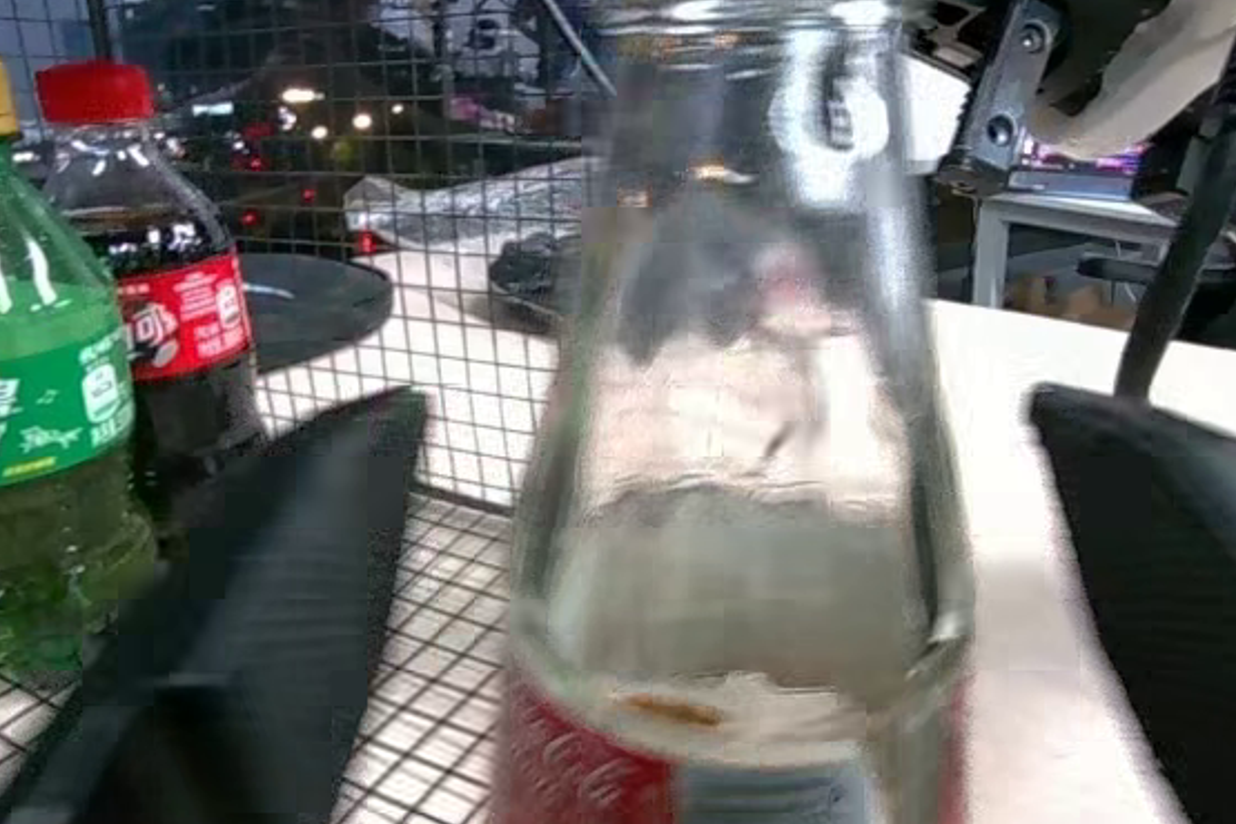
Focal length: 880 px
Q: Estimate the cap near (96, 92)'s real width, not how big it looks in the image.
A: ~17 mm
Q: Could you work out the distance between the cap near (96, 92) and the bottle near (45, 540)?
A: ~128 mm
